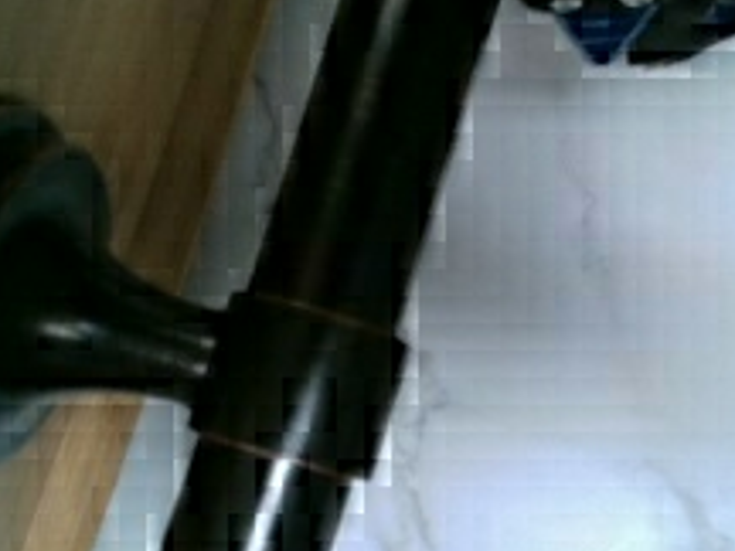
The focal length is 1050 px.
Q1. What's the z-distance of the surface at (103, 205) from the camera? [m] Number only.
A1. 0.152

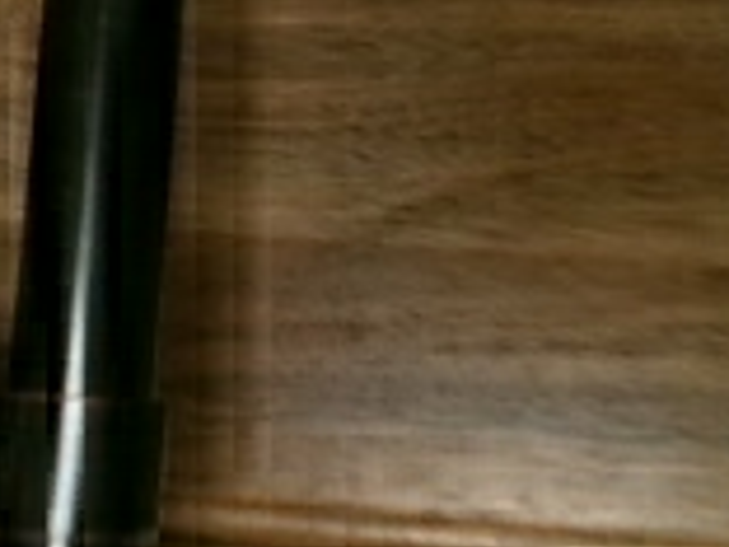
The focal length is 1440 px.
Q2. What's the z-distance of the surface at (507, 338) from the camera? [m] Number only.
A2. 0.265

